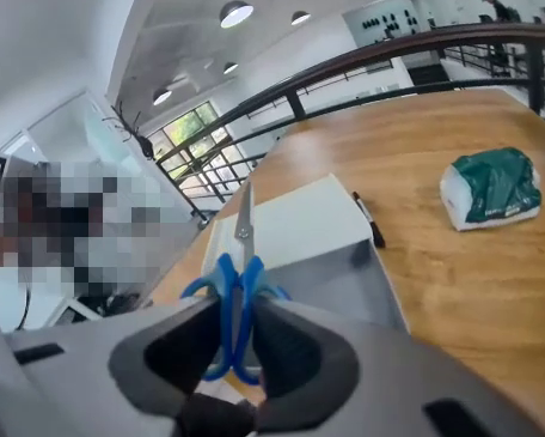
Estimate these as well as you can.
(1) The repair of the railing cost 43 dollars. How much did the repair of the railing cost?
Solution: 43 dollars
(2) Please tell me the depth of point 297,68 as seen from the camera.
Solution: 4871 millimeters
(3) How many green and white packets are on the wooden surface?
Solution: There is one green and white packet on the wooden surface.
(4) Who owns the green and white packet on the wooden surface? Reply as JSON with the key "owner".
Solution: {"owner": "can't tell from the photo"}
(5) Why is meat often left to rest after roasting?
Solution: Resting lets the juices settle back into the meat, so it stays moist when cut.
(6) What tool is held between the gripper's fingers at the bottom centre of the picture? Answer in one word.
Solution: Scissors
(7) Check: point 329,298 nearer than 600 millimeters to camera?
Solution: Yes
(8) Of the closed blades @ 243,218 and point 112,310, which sits deeper in the scene?
Solution: Point 112,310
